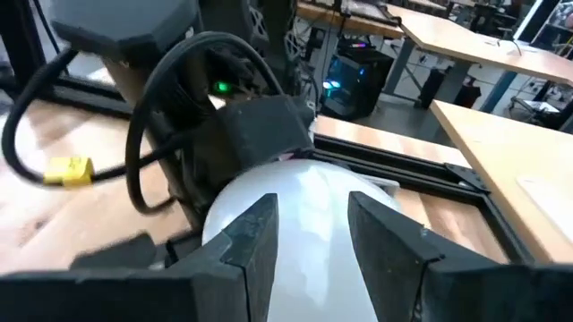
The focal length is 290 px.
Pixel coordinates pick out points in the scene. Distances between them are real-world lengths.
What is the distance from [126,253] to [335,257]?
0.090 metres

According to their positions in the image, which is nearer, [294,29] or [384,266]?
[384,266]

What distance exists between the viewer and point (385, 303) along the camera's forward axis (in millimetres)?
75

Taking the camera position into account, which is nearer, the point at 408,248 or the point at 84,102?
the point at 408,248

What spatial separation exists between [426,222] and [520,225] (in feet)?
0.593

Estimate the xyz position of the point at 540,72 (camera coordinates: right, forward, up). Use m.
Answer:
(1.330, 1.498, 0.470)

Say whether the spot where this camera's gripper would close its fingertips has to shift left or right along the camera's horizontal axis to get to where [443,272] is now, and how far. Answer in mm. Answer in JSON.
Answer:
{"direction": "right", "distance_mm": 18}

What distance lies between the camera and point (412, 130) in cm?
204.1

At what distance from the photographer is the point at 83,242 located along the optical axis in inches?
10.43

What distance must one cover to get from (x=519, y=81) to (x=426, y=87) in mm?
950

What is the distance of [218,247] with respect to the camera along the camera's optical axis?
6.6 centimetres

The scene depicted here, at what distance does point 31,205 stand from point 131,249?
241mm

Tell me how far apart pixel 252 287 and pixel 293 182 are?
0.230 ft

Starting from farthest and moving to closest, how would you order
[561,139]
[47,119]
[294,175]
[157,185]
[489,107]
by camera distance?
[489,107] → [561,139] → [47,119] → [157,185] → [294,175]

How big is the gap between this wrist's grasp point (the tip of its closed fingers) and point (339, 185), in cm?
3.2

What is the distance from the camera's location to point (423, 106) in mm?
2388

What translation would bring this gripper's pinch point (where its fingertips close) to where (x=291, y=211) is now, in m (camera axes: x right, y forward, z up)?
(-0.008, 0.012, -0.002)

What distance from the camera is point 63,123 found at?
38.8 centimetres

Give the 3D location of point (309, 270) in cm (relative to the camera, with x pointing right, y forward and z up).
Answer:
(0.9, 10.9, -4.1)

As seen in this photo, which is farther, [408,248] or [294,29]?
[294,29]

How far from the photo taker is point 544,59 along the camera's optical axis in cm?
185.0

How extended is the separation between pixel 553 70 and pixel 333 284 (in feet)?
7.131

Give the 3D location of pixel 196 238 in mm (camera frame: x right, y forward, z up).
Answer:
(-44, 143, -38)

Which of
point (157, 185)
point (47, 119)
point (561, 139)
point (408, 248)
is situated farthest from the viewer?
point (561, 139)

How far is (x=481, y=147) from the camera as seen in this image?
632 millimetres

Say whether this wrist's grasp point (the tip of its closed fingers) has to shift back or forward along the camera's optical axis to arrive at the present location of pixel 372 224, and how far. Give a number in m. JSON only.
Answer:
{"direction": "back", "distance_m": 0.029}

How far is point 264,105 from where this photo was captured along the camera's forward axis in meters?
0.138
